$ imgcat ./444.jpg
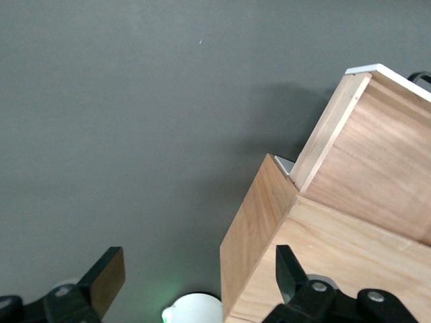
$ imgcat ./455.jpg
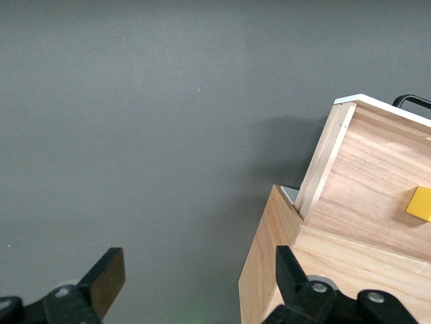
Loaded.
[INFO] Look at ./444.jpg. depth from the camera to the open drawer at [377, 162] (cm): 43.6
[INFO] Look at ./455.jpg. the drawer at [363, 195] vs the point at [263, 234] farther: point at [263, 234]
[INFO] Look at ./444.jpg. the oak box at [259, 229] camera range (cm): 43.2
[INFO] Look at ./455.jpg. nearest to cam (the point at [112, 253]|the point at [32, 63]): point at [112, 253]
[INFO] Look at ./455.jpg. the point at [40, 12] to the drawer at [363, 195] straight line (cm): 69.0
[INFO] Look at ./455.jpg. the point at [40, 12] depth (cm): 50.2
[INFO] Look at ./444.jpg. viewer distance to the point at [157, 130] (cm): 53.1
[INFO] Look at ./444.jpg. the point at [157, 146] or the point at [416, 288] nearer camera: point at [416, 288]
